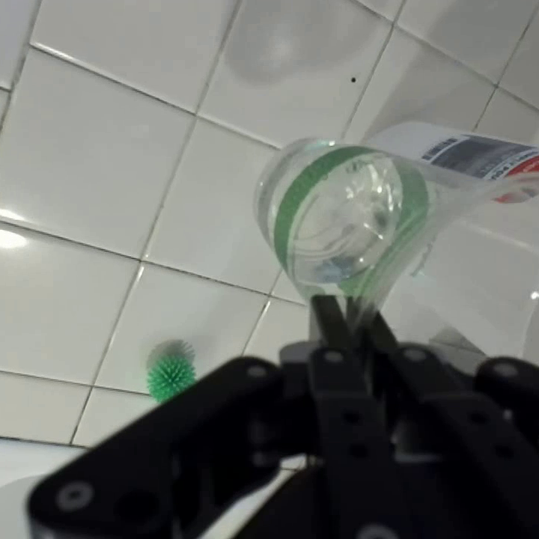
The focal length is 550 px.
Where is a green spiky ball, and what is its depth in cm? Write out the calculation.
Position in the image: (171, 376)
Edges: (147, 388), (190, 363)
Apparent span = sqrt((190 - 147)**2 + (388 - 363)**2) = 50 px
Actual span ~ 3.8 cm
Distance from the camera = focal length * actual span / apparent span = 550 * 3.8 / 50 = 41.8 cm
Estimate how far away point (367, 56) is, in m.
0.395
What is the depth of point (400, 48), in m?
0.401
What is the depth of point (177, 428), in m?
0.101
